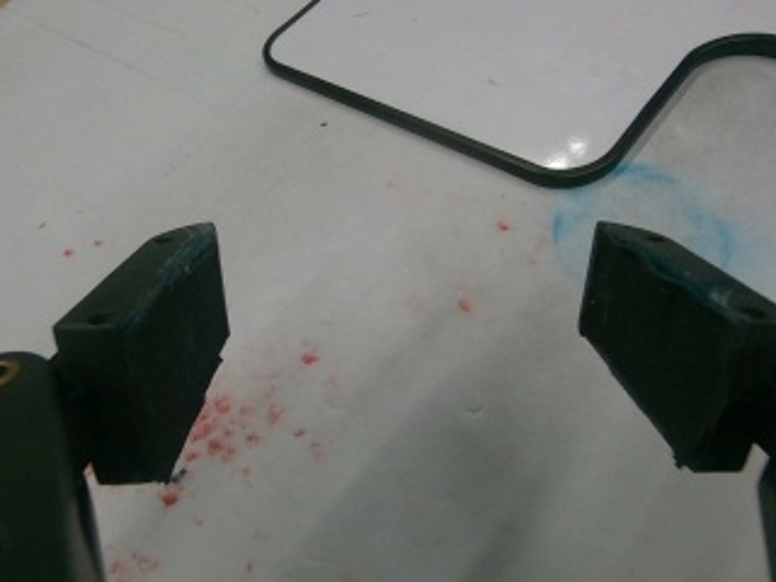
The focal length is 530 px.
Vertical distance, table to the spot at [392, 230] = 0.0 cm
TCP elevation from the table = 4.0 cm
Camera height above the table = 12.8 cm
